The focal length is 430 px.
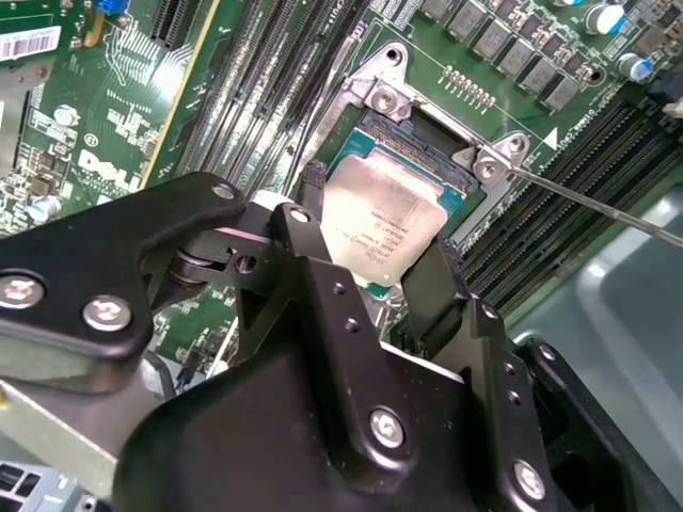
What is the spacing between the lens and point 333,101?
0.151 meters

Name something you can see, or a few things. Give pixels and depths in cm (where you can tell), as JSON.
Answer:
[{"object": "dark socket", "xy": [412, 144], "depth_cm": 15.6}, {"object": "thin lever", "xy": [598, 208]}, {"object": "cpu", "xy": [388, 213], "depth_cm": 14.2}]

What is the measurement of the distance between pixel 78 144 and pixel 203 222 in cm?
10.9

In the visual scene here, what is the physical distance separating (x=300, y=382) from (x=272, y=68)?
11.4cm

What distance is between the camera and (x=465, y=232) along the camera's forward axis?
6.93 inches

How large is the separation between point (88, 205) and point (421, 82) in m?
0.146

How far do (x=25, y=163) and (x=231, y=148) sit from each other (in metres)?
0.089

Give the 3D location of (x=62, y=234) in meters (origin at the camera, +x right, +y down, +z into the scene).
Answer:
(-0.046, -0.003, 0.070)

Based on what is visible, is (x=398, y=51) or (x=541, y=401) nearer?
(x=541, y=401)

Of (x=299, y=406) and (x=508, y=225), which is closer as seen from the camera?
(x=299, y=406)

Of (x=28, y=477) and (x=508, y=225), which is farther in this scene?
(x=28, y=477)

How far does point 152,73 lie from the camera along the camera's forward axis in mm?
150

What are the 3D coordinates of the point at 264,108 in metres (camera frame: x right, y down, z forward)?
(-0.027, -0.053, 0.152)

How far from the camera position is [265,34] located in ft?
0.457

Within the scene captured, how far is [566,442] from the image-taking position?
9.5 cm

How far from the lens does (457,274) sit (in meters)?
0.136

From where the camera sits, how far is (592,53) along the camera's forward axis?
0.138m

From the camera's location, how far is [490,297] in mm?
193
